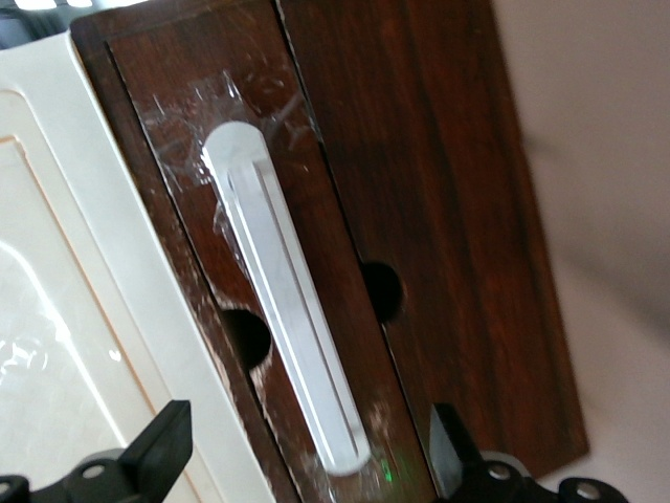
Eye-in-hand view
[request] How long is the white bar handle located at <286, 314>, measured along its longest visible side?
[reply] 8.4 in
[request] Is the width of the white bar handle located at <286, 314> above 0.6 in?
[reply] yes
